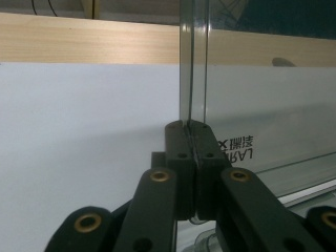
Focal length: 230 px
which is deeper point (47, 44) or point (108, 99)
point (47, 44)
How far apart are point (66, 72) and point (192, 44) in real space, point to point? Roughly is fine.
roughly 12 cm
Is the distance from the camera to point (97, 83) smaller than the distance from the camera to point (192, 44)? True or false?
false
